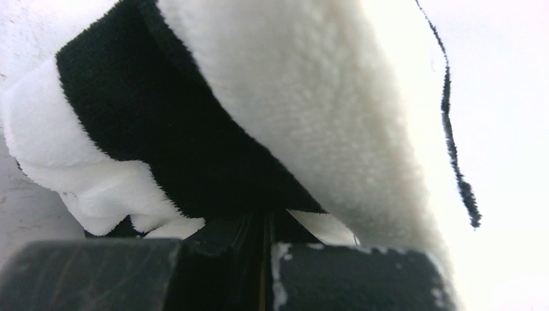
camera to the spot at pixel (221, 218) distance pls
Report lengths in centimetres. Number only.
9.7
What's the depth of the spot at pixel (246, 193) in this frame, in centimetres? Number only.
9.7
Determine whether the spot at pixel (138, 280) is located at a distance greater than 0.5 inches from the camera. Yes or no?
Yes.
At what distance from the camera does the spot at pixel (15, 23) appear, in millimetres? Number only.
194
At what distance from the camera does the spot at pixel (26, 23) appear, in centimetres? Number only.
20.0
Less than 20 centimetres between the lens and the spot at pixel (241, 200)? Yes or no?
Yes.
